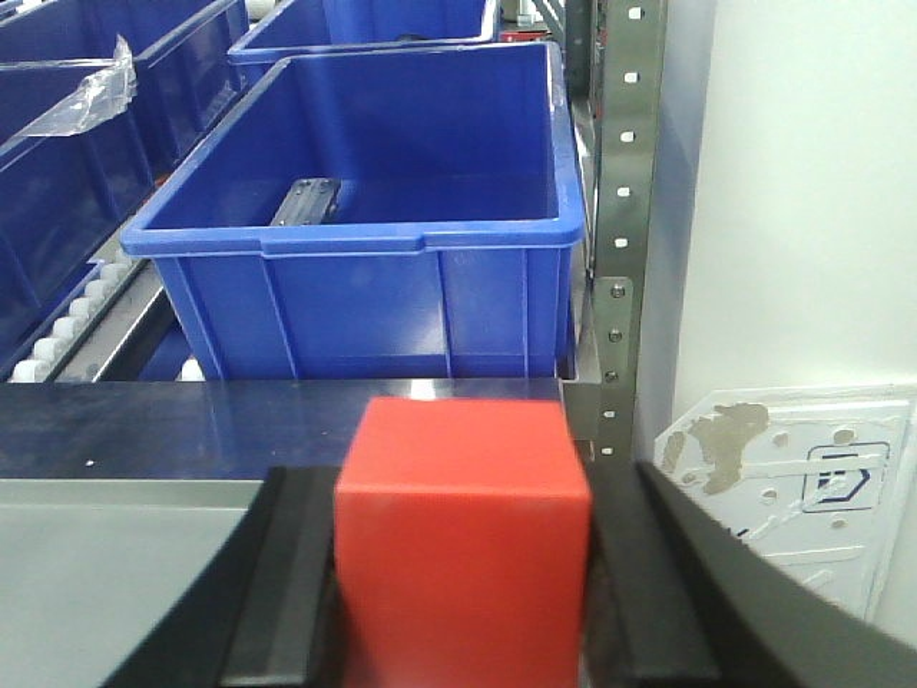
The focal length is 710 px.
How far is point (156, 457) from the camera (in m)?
0.51
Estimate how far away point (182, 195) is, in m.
0.60
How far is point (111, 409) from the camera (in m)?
0.57
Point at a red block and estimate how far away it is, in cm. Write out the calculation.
Position in the image: (462, 559)
Edges: (335, 542), (588, 542)
Size in pixels = 588 - 335 = 253 px
Real size ≈ 3.1 cm
Distance from the camera = focal length · real size / size in pixels = 710 · 3.1 / 253 = 8.7 cm
